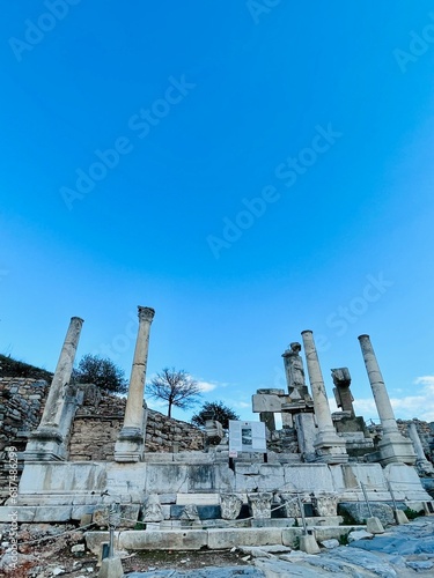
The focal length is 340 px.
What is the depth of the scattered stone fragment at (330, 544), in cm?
536.9
